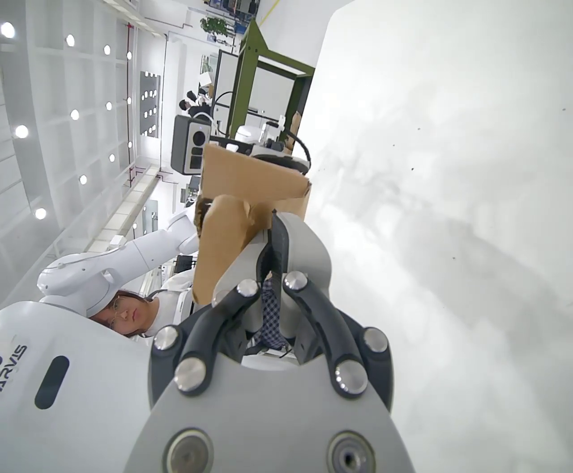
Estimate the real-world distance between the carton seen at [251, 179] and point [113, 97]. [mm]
Around 6868mm
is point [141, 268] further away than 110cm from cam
No
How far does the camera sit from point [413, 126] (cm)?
Around 28.0cm
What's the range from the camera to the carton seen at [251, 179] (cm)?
Around 15.2cm
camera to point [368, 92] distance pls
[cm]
Around 36.8cm
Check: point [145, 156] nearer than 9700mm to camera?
Yes
